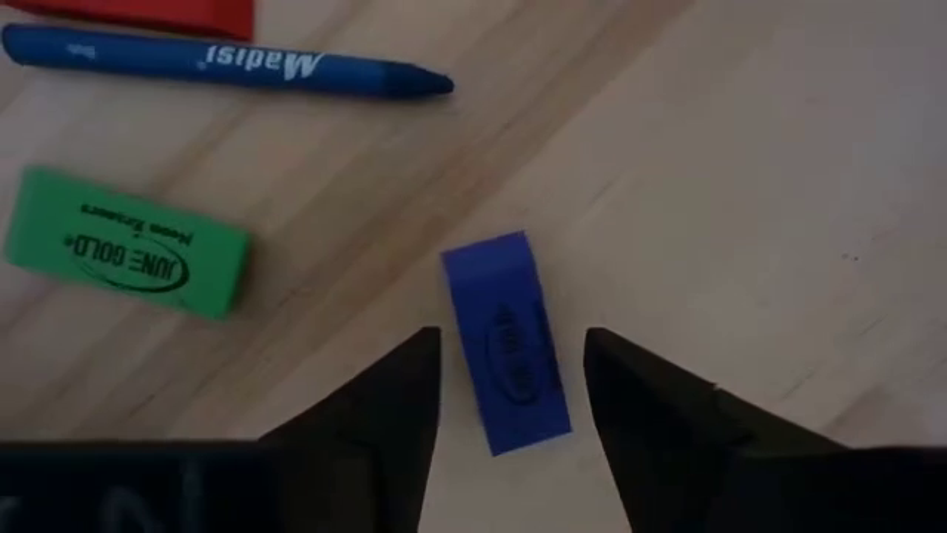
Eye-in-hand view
- Is the gripper's horizontal pixel coordinate larger or smaller than the blue crayon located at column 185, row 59's, when x is measured from the right edge of the camera image?
- smaller
- Which way should the gripper drift, left or right, to bump into the blue crayon?
- left
